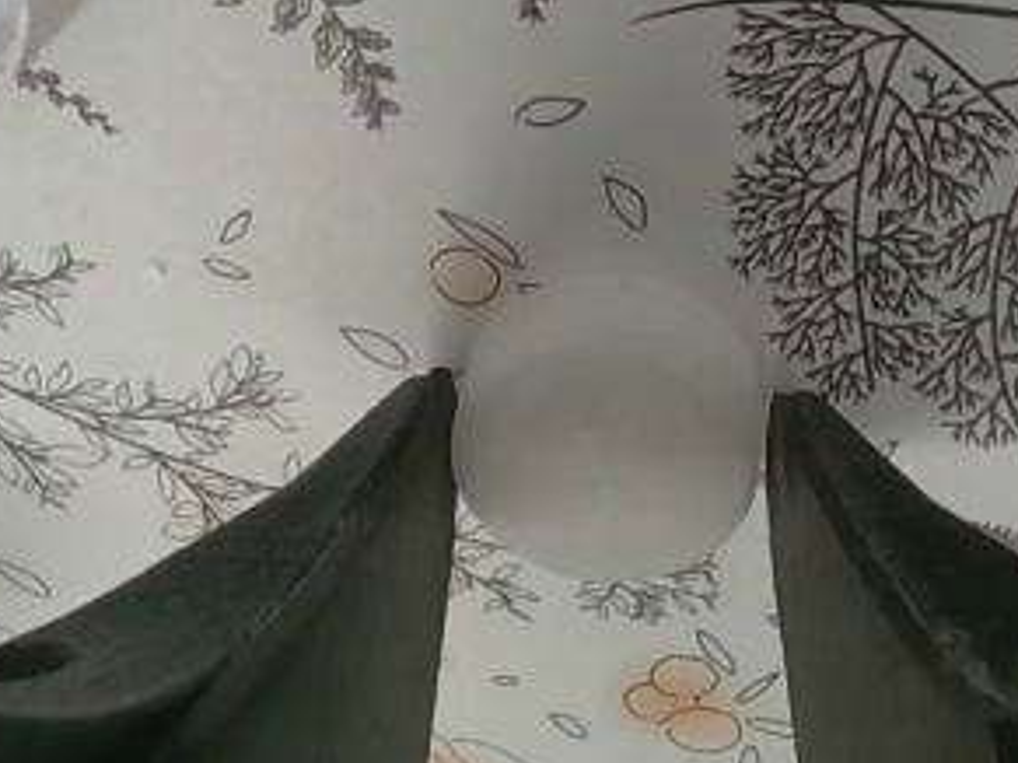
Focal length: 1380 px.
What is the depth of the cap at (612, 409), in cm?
14.8
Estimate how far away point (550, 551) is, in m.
0.14
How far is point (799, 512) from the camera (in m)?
0.12
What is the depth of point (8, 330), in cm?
15.4
